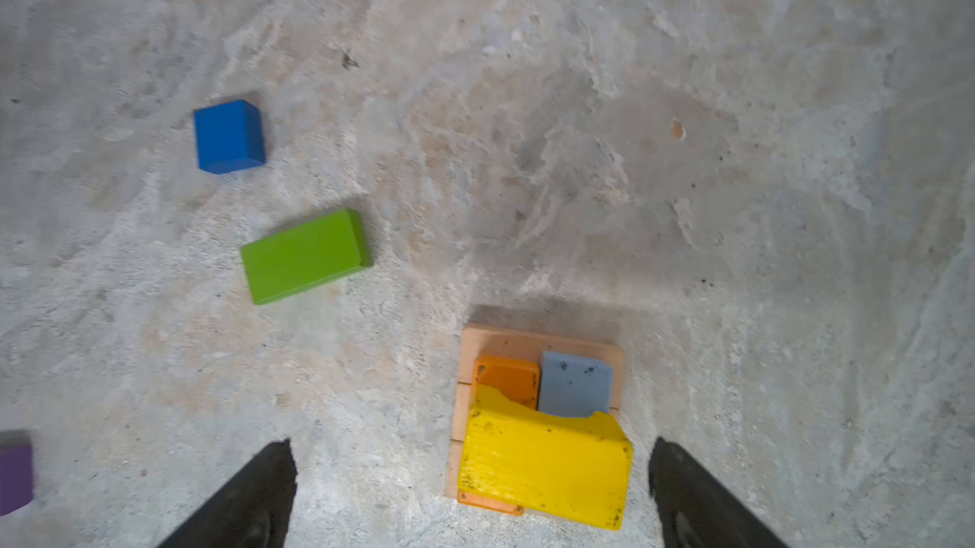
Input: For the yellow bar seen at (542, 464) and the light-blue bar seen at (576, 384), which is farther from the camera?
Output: The light-blue bar is the farther one.
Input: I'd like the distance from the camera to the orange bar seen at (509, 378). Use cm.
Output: It's roughly 17.3 cm from the lens.
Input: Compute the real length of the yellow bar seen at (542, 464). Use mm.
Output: Looks like 58 mm.
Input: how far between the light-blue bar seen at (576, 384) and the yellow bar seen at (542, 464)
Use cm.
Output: Around 3.7 cm.
